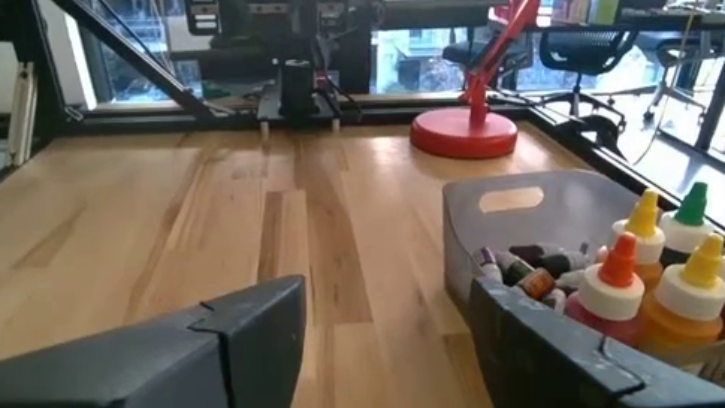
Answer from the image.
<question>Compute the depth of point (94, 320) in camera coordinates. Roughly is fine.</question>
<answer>14 inches</answer>
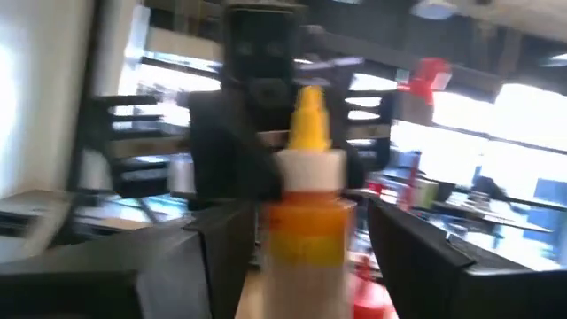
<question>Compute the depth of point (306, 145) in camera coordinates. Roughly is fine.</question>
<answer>4 inches</answer>
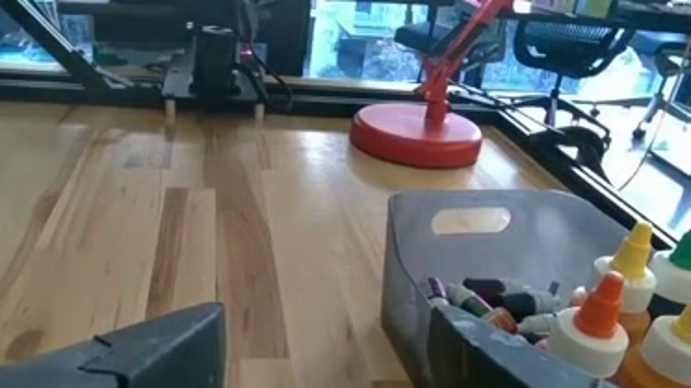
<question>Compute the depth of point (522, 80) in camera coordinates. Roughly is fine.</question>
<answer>147 inches</answer>
